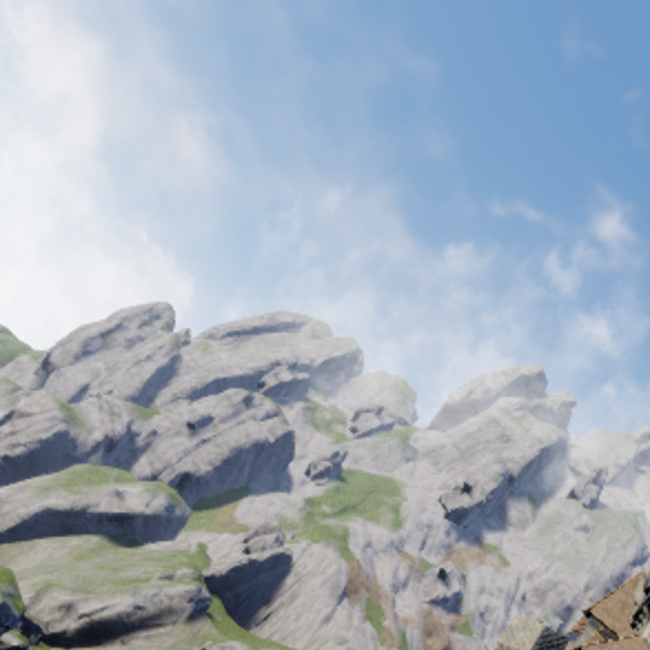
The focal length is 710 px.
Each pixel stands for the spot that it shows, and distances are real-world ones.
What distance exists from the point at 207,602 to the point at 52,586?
652 inches

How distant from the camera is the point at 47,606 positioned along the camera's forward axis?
72.0 metres

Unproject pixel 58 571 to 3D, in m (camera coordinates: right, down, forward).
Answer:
(-25.37, 22.76, 78.64)

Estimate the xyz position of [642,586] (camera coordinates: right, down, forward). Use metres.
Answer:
(20.93, 16.31, 48.10)

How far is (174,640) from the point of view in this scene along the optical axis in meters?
78.2

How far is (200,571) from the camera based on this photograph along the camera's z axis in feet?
289

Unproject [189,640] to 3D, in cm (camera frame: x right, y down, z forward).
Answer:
(-1257, 2978, 7927)

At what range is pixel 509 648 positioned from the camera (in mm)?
25233

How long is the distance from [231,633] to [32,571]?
851 inches

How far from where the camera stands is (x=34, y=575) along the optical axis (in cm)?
7684

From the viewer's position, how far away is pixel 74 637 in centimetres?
7296

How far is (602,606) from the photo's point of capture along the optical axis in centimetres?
5052

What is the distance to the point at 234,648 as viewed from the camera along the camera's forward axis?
66.6 metres

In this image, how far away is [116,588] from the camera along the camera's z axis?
251ft
